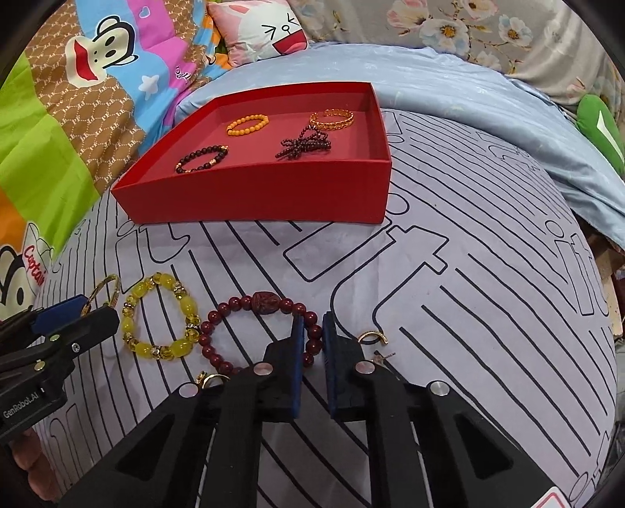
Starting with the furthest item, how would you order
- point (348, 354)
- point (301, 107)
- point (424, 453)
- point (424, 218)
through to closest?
1. point (301, 107)
2. point (424, 218)
3. point (348, 354)
4. point (424, 453)

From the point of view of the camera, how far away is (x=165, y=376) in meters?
0.12

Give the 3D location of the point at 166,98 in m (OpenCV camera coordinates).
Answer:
(-0.318, -0.355, 0.358)

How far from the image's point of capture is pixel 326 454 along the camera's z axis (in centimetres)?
8.8

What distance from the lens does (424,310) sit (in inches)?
4.90

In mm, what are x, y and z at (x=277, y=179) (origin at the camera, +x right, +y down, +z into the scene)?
(-22, -51, 141)

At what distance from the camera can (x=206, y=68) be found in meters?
0.49

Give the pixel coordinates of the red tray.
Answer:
[254,195]

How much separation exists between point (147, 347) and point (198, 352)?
3.9 cm

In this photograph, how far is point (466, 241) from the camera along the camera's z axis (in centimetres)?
14.8

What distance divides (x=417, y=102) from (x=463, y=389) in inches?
14.52

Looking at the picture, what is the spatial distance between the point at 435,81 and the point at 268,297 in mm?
505

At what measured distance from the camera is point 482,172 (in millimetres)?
196

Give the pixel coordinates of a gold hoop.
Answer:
(371, 338)

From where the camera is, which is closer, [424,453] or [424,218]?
[424,453]

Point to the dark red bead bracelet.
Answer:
(258, 332)

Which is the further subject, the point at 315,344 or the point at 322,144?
the point at 322,144

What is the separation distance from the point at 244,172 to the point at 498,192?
0.23m

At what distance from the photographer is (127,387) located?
0.11m

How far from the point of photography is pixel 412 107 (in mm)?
289
